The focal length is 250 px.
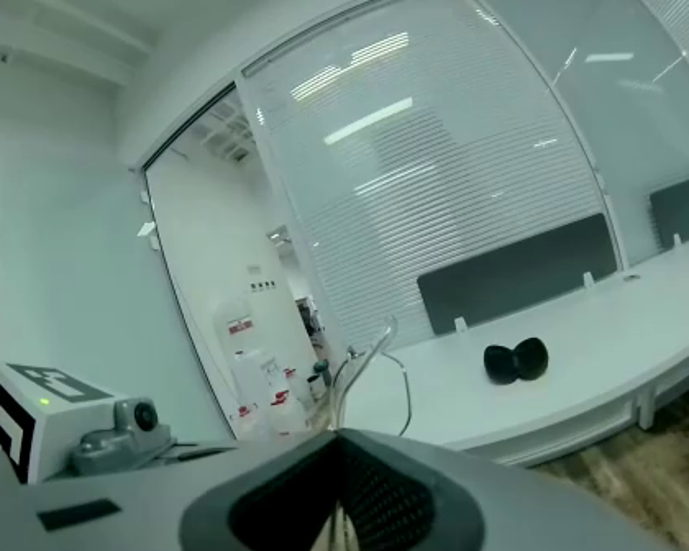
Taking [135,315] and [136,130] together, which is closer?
[135,315]

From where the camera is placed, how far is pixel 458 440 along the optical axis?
1.055 ft

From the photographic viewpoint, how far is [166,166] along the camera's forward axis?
6.223ft

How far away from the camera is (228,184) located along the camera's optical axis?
2.723m

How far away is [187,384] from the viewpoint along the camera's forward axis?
111.7 centimetres

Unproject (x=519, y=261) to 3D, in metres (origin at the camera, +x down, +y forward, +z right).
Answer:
(-0.064, 0.767, 0.606)

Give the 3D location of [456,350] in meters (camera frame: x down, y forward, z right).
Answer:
(0.220, 0.691, 0.345)

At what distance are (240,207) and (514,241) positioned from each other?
2.773m

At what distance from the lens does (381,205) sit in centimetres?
93.6

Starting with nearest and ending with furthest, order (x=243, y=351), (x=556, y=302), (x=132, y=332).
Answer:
(x=556, y=302), (x=132, y=332), (x=243, y=351)

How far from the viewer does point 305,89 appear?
3.330ft

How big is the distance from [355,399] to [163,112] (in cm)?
189.8

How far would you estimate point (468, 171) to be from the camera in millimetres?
847

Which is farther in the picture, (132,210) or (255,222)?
(255,222)

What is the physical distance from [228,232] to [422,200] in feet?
6.940

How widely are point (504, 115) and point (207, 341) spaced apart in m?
2.150

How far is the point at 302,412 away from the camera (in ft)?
5.294

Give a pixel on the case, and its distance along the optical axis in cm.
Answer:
[519,359], 44.6 cm
